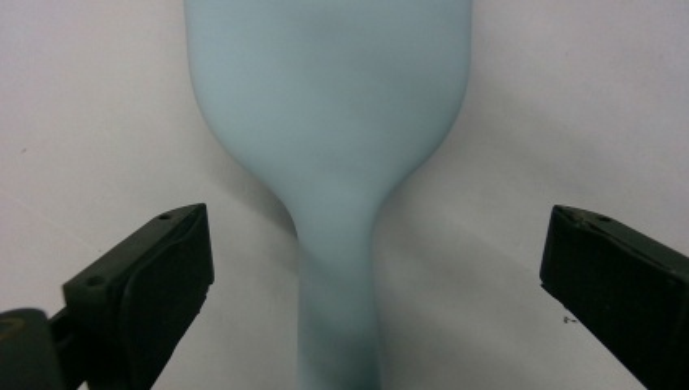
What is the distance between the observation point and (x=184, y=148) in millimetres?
121

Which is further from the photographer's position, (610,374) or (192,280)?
(610,374)

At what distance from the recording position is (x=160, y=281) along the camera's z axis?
6.5cm

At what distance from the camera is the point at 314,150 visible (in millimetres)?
82

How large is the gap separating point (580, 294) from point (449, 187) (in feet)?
0.179

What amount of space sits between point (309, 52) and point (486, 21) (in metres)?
0.076

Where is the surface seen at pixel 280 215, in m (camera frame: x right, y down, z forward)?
(-0.022, 0.007, 0.123)

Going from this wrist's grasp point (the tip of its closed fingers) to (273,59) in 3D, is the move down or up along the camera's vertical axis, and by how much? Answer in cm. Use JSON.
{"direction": "up", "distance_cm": 3.7}

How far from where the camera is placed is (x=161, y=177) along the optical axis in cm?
12.1

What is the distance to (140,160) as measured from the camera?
121 millimetres

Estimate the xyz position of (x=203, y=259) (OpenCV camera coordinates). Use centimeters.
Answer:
(-3.1, 1.5, 7.9)

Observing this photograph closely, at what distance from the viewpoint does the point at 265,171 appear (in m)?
0.084

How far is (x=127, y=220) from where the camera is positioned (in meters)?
0.122

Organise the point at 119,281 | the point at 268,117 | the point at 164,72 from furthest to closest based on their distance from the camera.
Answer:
the point at 164,72 > the point at 268,117 > the point at 119,281

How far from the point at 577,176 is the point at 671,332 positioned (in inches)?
2.93

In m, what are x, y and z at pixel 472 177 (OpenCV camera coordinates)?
(0.045, -0.006, 0.123)

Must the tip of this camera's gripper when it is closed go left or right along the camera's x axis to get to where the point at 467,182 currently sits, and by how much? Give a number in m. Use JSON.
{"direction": "right", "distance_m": 0.034}

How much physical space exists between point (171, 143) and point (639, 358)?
0.136 meters

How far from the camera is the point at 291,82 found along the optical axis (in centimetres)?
8.0

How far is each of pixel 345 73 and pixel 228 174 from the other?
0.061 m

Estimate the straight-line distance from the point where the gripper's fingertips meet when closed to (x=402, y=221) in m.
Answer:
0.016

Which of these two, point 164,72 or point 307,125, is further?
point 164,72

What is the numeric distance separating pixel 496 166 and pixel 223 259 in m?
0.101

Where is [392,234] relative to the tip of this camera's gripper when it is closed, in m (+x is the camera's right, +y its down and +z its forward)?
(0.008, 0.008, 0.011)

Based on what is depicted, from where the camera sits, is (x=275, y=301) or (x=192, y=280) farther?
(x=275, y=301)

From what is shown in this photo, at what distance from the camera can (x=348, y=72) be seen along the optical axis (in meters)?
0.080

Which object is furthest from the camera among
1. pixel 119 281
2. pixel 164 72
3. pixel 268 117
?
pixel 164 72
